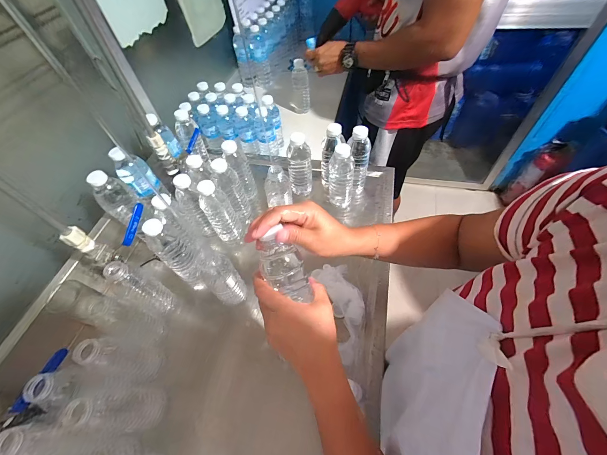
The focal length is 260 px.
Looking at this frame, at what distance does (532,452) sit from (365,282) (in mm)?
383

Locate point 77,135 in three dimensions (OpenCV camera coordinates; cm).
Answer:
(-63.4, -25.8, 74.0)

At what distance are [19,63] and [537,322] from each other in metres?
1.07

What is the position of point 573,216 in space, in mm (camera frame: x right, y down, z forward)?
(230, -9, 225)

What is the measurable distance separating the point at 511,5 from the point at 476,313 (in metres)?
1.31

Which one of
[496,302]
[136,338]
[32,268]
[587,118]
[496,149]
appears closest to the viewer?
[496,302]

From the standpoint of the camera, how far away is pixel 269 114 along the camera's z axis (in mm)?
755

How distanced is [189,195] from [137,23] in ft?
1.47

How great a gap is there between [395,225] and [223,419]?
0.45m

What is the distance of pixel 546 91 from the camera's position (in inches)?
51.22

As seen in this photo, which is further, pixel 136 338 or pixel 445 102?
pixel 445 102

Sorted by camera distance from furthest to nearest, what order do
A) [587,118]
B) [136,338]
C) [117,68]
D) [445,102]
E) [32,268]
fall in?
[587,118], [445,102], [117,68], [32,268], [136,338]

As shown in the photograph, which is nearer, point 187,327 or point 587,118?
point 187,327

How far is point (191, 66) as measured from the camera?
2.843 feet

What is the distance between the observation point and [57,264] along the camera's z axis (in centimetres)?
54.9

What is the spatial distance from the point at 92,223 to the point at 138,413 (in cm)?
43.0

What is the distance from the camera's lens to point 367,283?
54.9 centimetres

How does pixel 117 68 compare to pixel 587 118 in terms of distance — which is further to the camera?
pixel 587 118

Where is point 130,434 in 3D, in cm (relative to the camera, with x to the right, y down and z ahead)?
(-26.4, 31.7, 40.4)

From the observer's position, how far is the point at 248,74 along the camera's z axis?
1042 mm

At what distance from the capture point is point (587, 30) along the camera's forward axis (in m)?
1.05

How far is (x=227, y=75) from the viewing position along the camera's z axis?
0.98 meters

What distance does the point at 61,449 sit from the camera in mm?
337
